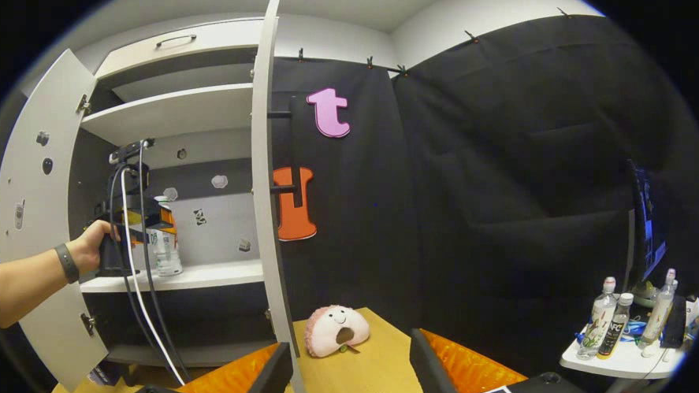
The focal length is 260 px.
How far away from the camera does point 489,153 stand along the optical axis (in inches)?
34.07

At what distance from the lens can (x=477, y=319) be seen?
828 mm

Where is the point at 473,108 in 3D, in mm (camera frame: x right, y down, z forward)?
(511, -438, 909)

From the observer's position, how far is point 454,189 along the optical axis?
1.004m

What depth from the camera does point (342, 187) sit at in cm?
104.0

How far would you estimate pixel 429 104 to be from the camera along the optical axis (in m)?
1.124

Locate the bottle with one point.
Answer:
[167,247]

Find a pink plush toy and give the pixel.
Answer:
[335, 331]

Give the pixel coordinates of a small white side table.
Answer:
(625,352)

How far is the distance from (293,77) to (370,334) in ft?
4.164

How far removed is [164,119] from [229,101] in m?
0.200

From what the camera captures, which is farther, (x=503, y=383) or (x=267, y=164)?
(x=267, y=164)

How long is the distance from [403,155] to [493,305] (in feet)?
2.804

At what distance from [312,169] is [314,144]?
125mm

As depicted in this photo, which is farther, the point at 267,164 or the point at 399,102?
the point at 399,102

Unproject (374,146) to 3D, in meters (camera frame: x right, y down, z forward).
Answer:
(0.115, -0.259, 1.129)

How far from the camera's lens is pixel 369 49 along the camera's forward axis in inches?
53.67

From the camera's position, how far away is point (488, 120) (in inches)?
33.76

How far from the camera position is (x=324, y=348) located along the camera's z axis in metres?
0.632

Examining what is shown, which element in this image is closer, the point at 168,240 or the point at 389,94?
the point at 168,240
